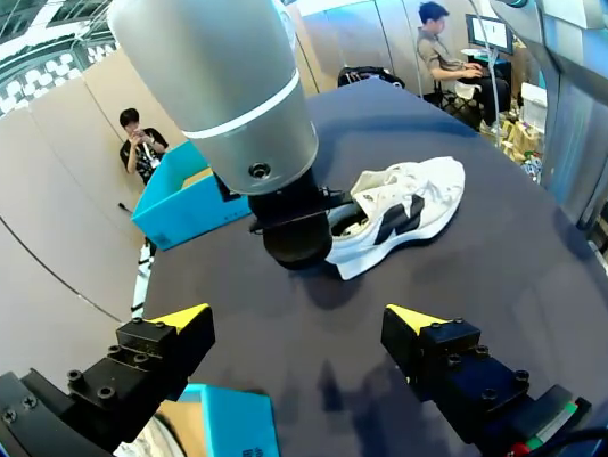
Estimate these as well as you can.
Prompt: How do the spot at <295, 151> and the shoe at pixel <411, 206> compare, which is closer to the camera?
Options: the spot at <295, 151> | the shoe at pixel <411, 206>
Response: the spot at <295, 151>

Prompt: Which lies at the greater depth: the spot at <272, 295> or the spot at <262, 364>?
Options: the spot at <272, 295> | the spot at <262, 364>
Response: the spot at <272, 295>

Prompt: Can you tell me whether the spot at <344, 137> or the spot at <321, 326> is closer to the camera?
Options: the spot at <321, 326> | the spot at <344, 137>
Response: the spot at <321, 326>

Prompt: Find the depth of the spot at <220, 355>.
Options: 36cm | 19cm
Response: 36cm

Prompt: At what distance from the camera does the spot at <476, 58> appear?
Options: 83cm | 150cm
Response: 150cm

